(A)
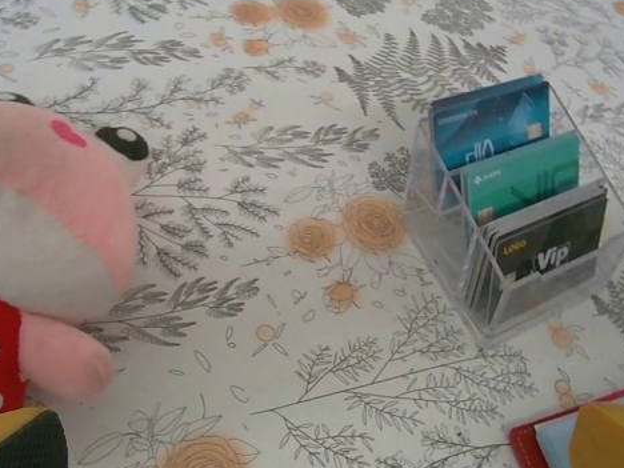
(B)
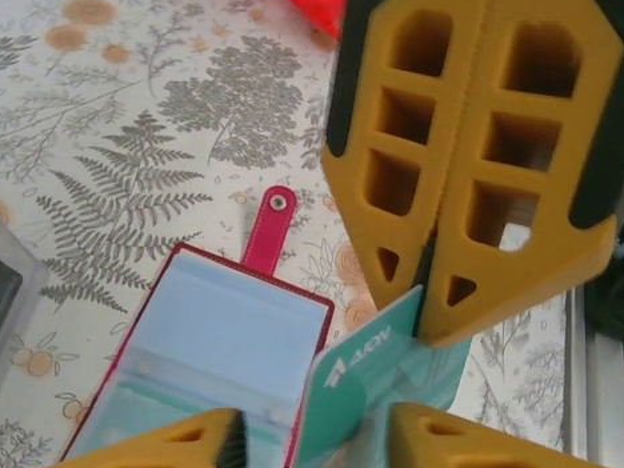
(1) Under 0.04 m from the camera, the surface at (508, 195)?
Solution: No
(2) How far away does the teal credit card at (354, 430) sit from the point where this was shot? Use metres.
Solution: 0.088 m
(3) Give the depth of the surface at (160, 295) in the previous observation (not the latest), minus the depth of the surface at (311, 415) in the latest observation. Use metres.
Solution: 0.202 m
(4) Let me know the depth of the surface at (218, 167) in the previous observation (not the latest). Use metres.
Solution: 0.323 m
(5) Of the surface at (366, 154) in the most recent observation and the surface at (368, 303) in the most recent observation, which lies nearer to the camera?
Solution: The surface at (366, 154) in the most recent observation
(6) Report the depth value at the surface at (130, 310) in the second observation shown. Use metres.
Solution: 0.291 m
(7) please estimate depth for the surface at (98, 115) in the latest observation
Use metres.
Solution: 0.363 m
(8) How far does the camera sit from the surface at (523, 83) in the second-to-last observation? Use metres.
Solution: 0.305 m
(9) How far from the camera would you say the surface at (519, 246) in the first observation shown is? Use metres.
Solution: 0.277 m
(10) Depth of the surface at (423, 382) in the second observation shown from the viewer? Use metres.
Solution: 0.110 m
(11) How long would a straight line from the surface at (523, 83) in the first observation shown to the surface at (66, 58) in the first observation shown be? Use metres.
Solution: 0.290 m
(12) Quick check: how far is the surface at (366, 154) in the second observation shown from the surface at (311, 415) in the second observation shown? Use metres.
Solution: 0.047 m
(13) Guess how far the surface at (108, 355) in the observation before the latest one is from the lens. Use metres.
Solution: 0.208 m
